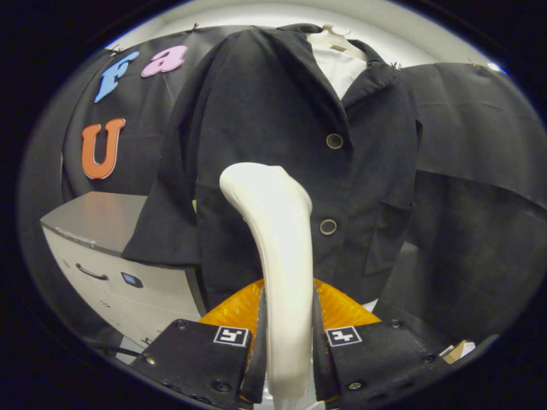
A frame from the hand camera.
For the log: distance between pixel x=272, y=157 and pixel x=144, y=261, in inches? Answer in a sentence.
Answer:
That's roughly 9.1 inches.
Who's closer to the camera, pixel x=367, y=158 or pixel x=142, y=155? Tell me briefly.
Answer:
Pixel x=367, y=158, it seems.
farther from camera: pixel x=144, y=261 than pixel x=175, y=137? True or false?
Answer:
False.
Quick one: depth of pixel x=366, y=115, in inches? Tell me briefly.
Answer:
About 9.0 inches from the camera.
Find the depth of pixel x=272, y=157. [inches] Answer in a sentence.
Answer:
It's roughly 8.2 inches from the lens.
